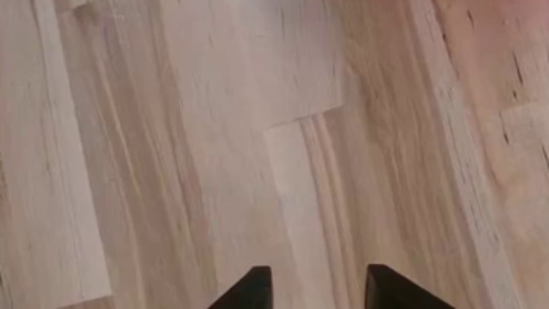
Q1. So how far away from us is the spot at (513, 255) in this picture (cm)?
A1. 20.0 centimetres

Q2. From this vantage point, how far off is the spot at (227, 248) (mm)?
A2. 221 millimetres

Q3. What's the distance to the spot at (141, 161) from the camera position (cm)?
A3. 23.5 centimetres

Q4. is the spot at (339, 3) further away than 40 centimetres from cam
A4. no

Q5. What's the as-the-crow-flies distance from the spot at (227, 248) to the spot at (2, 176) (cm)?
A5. 12.3 centimetres

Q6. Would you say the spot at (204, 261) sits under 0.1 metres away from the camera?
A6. no

